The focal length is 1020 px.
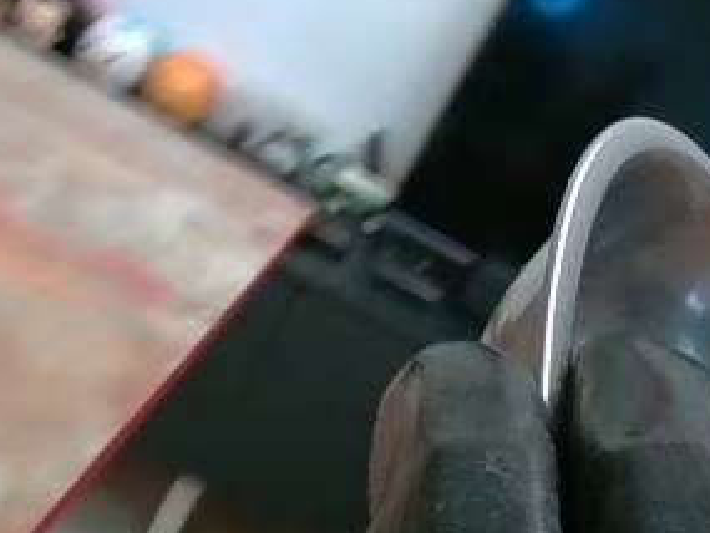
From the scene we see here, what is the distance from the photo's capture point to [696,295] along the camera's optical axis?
0.205 meters

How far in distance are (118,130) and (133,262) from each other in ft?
0.861

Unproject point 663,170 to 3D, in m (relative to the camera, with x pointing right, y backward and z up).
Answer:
(0.056, -0.177, 0.018)

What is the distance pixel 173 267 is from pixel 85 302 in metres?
0.104

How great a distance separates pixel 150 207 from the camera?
72.8 cm

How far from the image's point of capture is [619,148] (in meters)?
0.153

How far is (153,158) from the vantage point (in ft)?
2.752

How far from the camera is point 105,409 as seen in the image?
1.522 ft

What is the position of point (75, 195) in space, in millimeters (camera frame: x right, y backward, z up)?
(-180, -684, 45)

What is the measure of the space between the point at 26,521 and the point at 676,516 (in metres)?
0.346

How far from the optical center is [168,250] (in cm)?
67.6

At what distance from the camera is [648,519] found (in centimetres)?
6.4

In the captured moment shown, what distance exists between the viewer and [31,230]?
1.974ft

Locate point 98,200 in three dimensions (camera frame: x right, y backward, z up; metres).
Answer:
(-0.168, -0.694, 0.043)

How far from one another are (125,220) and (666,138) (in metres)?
0.551

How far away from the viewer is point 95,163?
29.86 inches
